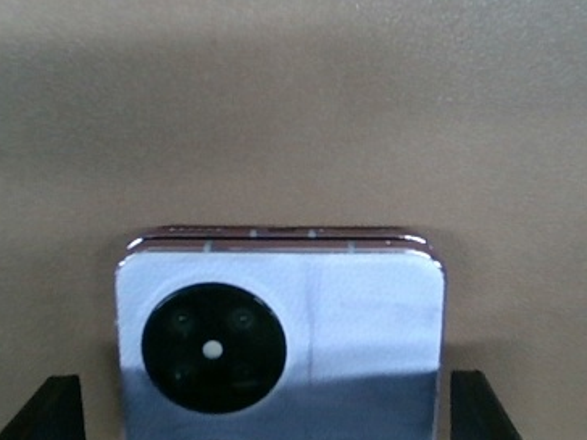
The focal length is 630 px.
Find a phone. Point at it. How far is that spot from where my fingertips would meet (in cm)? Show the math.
Where the fingertips would meet: at (267, 382), depth ≈ 16.4 cm
Phone: at (281, 347), depth ≈ 13.8 cm
Ahead = object depth − fingertip depth = 13.8 − 16.4 = -2.6 cm
Right of the fingertips ≈ 0.5 cm
Down from the fingertips ≈ -1.7 cm
Straight-line distance = √(ahead² + right² + down²) = √((-2.6)² + 0.5² + (-1.7)²) = 3.1 cm
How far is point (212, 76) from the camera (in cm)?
14.2
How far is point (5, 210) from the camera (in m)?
0.147
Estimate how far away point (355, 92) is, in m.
0.143
